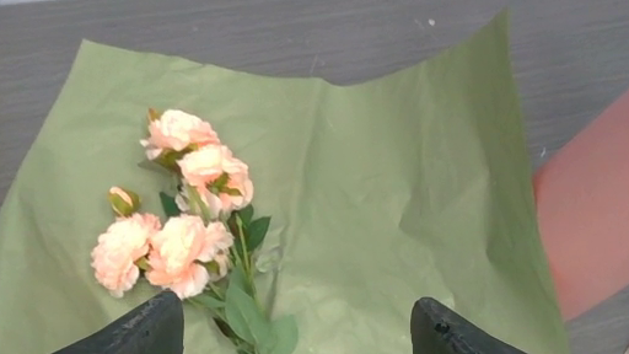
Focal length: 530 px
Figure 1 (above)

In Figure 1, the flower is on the left.
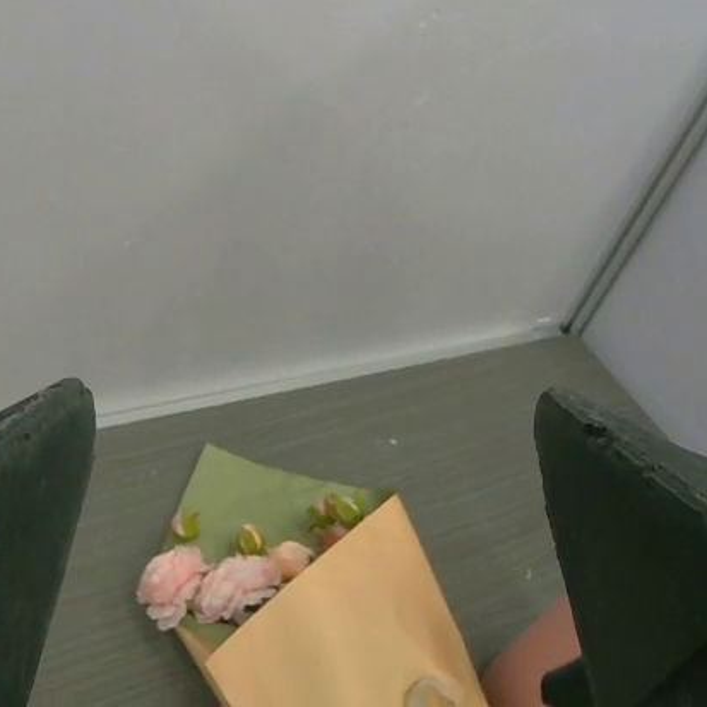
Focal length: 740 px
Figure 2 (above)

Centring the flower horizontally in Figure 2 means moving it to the right.
